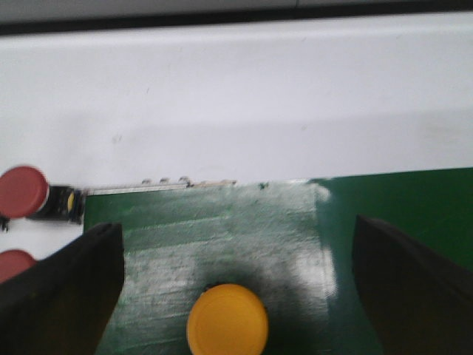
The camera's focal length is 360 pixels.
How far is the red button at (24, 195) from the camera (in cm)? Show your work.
Actual size ≈ 3.6 cm
Endpoints: (24, 166), (24, 216)
Size in pixels = 216 − 166 = 50 px
Depth = focal length × actual size ÷ size in pixels = 360 × 3.6 ÷ 50 = 25.9 cm
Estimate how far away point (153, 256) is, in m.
0.249
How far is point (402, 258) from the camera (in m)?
0.087
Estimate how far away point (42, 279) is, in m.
0.073
